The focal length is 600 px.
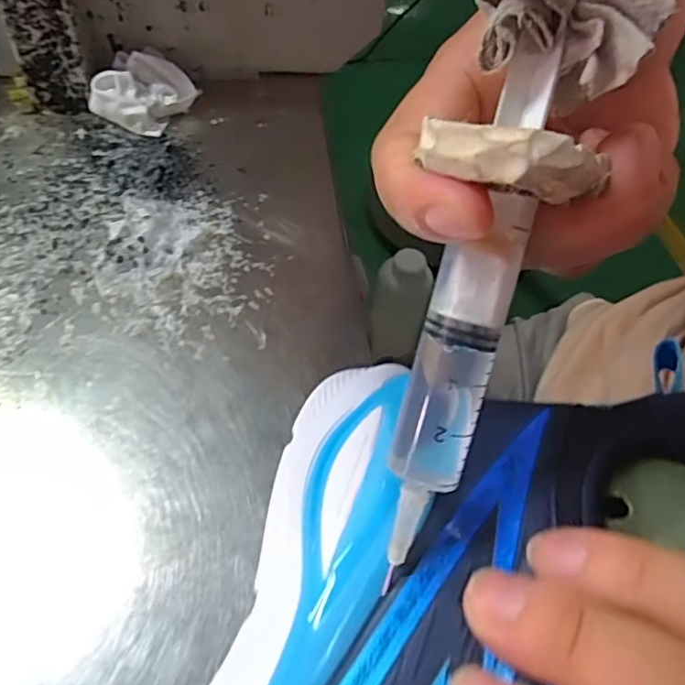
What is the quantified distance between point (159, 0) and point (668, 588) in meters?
0.393

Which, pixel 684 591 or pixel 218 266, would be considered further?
pixel 218 266

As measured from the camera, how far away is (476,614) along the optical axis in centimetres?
14.0

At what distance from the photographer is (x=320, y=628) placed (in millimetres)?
148

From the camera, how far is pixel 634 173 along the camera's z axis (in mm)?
132

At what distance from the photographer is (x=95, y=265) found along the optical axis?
0.986 feet

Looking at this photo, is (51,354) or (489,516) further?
(51,354)

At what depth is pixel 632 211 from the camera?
132mm

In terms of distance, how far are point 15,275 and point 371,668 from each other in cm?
25.2

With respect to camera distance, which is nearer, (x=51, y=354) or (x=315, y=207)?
(x=51, y=354)

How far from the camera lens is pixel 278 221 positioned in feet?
1.095

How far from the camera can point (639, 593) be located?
0.428 feet

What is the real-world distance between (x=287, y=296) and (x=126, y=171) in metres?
0.127

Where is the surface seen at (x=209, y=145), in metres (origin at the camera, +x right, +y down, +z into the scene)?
(-0.085, -0.126, 0.365)

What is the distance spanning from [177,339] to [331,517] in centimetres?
14.8

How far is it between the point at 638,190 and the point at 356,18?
32.6 centimetres

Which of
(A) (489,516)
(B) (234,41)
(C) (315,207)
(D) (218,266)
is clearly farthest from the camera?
(B) (234,41)

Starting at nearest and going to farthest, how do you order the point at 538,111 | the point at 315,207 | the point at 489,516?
the point at 538,111 < the point at 489,516 < the point at 315,207

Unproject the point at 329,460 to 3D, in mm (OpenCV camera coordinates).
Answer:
(-5, 32, 178)

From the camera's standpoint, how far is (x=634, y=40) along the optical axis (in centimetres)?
12.0

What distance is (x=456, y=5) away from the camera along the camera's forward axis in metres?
1.035

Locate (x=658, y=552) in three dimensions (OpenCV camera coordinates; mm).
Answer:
(64, 42, 136)

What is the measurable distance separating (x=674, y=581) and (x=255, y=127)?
335 millimetres
